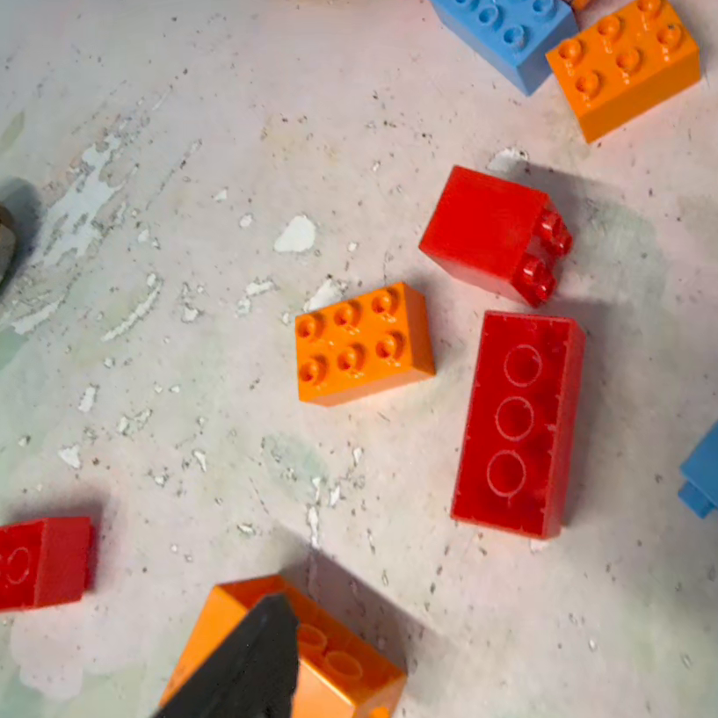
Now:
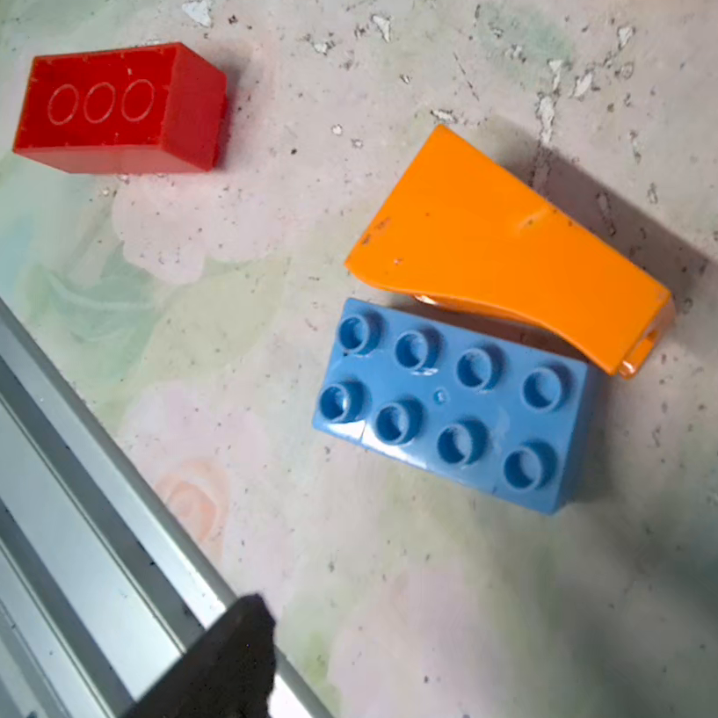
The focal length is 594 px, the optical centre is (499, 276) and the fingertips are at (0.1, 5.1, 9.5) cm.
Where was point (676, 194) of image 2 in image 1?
[399, 576]
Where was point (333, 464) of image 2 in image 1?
out of view
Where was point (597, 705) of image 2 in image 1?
out of view
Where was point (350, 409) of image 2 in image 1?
out of view
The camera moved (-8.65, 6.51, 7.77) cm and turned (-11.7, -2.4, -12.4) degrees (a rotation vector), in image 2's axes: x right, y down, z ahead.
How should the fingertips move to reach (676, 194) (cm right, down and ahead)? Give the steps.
In image 1: (399, 576)
Lens distortion: small
With the camera's turn undone = (399, 576) rotated by (11.7, 2.4, 12.4) degrees = (386, 413)
Disparity in x = 386 − 676 = -290 px
Pixels from centre = 386 − 499 = -113 px
Depth = (focal length × move right − pixels from centre × move ahead) ÷ disparity = (594 × (-8.65) − (-113) × 7.77) ÷ (-290) = (-5138.1 − (-878.01)) ÷ (-290) = -4260.09 ÷ (-290) = 14.7 cm
Right of the camera = (x − centre x) × depth ÷ focal length = (676 − 499) × 14.7 ÷ 594 = 4.4 cm
Down from the camera = (y − centre y) × depth ÷ focal length = (194 − 276) × 14.7 ÷ 594 = -2.0 cm
From the fingertips = (right, down, depth) − fingertips = (4.4, -2.0, 14.7) − (0.1, 5.1, 9.5) = (4.3, -7.1, 5.2) cm
Between the fingers? no
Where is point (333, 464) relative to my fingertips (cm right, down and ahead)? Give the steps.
In image 1: out of view, so can't triangulate
Depth by eye ≈ 16.6 cm
Right of the camera ≈ -4.7 cm
Down from the camera ≈ 4.9 cm
From the fingertips = (right, down, depth) − fingertips = (-4.7, 4.9, 16.6) − (0.1, 5.1, 9.5) = (-4.8, -0.2, 7.1) cm
Between the fingers? no
